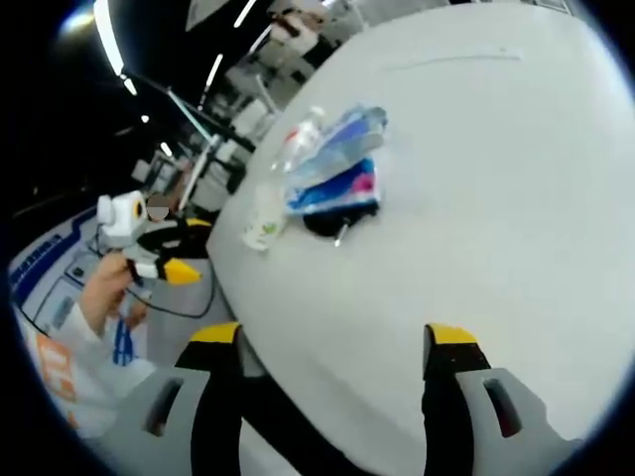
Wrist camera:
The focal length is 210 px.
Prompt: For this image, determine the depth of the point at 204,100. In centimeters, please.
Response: The point at 204,100 is at a depth of 319.1 cm.

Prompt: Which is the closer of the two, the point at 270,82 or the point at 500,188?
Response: Comparing how far the point at 270,82 and the point at 500,188 are from the camera, the nearer is the point at 500,188.

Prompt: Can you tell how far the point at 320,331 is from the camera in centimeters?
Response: Measured from the camera, the point at 320,331 is 20.3 cm away.

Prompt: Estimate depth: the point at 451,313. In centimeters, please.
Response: The point at 451,313 lies at roughly 13.0 cm from the camera.

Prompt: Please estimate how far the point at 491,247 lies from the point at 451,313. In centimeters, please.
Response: The vector from the point at 491,247 to the point at 451,313 has a length of 6.0 cm.

